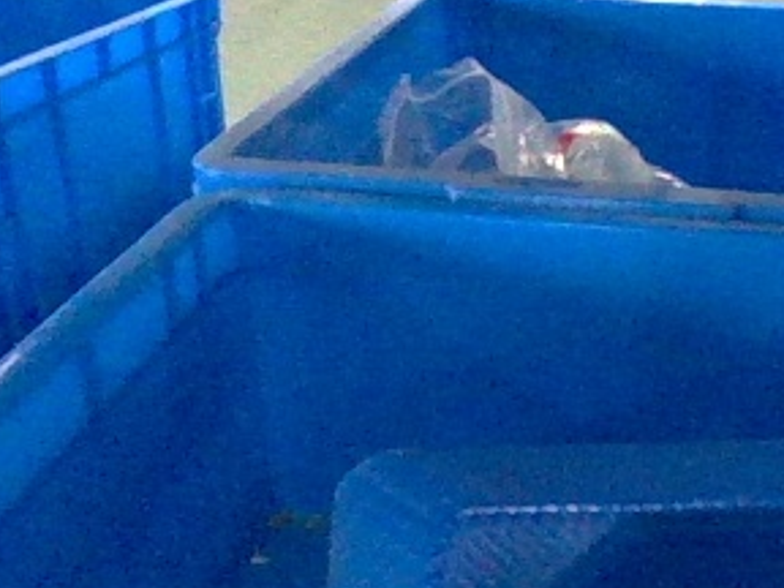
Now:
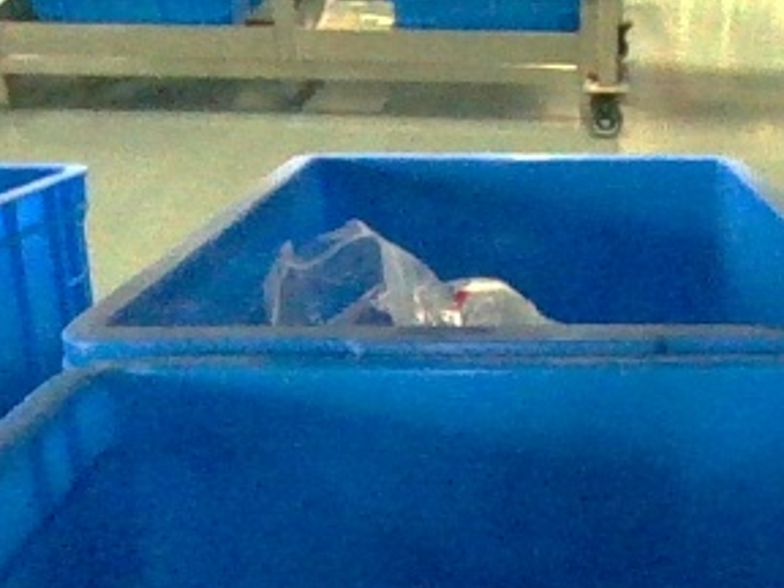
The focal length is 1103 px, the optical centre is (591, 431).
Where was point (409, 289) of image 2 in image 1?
[516, 131]
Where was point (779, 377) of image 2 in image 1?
out of view
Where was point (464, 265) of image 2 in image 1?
[574, 105]
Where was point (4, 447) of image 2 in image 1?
[141, 266]
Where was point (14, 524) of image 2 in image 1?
[149, 333]
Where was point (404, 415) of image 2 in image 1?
[494, 260]
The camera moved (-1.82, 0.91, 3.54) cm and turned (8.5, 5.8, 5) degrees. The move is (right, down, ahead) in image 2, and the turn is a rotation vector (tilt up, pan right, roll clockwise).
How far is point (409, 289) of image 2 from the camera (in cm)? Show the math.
Match in image 1: (516, 131)
Lens distortion: small
Corrected for the turn = (516, 131) rotated by (-8.5, -5.8, -5) degrees = (388, 311)
Shift in y = 311 - 289 = 22 px
Pixels from centre = 311 - 431 = -120 px
Depth = (focal length * move down - pixels from centre * move ahead) / shift = (1103 * 0.91 - (-120) * 3.54) / 22 = (1003.73 - (-424.8)) / 22 = 1428.53 / 22 = 64.9 cm
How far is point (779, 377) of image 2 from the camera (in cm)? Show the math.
Match in image 1: out of view, so can't triangulate
Depth ≈ 42.3 cm
